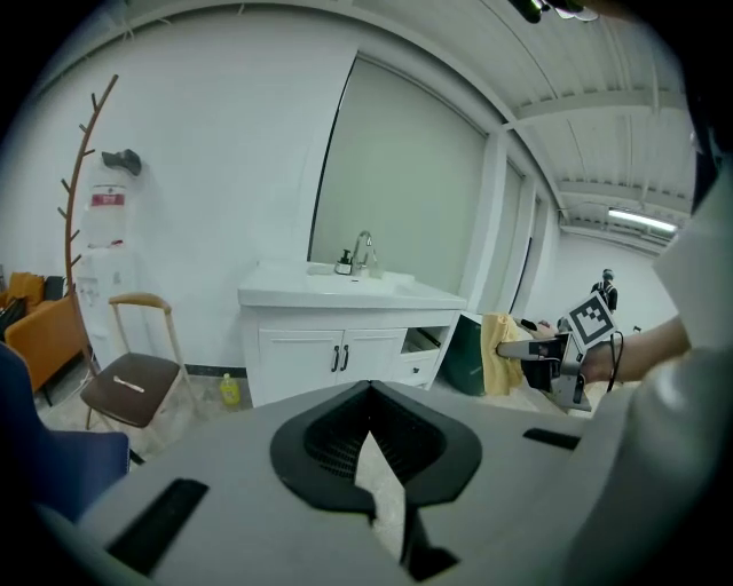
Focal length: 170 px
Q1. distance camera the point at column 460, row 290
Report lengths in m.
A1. About 1.77 m.

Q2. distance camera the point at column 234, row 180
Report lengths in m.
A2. About 0.68 m.

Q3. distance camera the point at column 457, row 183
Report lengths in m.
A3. About 1.38 m.

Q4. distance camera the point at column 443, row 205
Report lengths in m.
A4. About 1.38 m.

